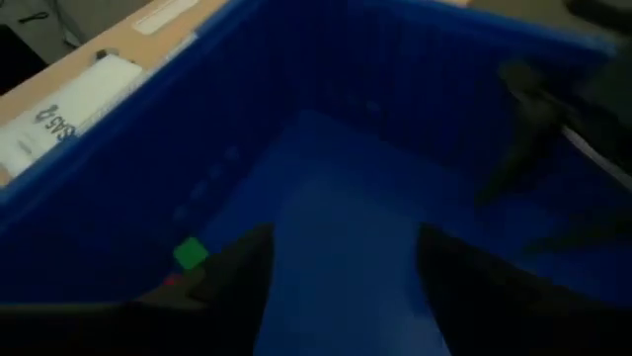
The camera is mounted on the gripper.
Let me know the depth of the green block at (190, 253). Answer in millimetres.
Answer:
approximately 366 millimetres
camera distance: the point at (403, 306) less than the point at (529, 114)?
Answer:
nope
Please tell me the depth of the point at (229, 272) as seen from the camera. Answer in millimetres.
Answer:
approximately 69 millimetres
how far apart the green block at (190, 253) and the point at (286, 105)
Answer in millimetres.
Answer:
approximately 241 millimetres
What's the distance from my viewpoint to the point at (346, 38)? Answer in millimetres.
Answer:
approximately 385 millimetres
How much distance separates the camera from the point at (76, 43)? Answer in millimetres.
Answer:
approximately 1902 millimetres
